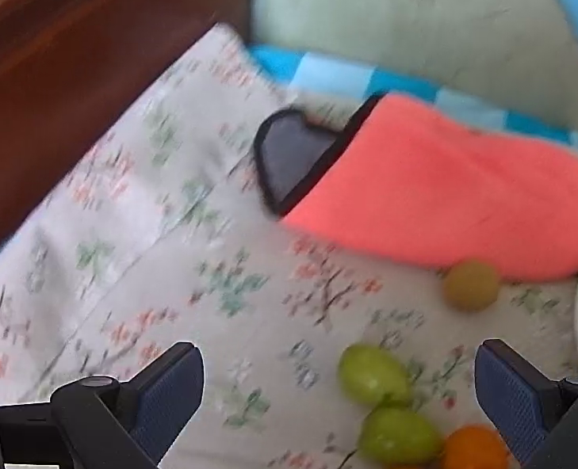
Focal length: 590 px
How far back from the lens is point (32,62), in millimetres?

approximately 269 millimetres

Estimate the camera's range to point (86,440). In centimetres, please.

approximately 8.2 centimetres

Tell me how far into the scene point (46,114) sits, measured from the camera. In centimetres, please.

approximately 29.3 centimetres

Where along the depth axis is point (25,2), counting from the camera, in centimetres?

approximately 23.1 centimetres

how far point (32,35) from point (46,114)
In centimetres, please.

approximately 4.6 centimetres

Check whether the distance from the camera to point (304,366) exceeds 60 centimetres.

no

